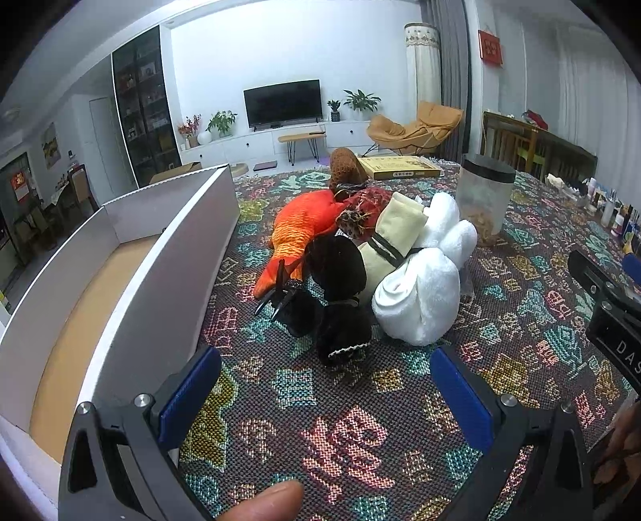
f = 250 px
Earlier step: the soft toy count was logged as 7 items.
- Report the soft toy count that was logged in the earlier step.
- 7 items
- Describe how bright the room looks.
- The room is brightly lit, with pale walls and plenty of light.
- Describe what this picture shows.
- A gripper reaches over a patterned tablecloth holding a pile of soft toys beside an open white box, with a living room behind.
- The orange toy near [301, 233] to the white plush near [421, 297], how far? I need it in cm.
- 15.9 cm
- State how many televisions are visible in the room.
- There is one television.
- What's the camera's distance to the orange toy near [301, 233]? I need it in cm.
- 28.3 cm
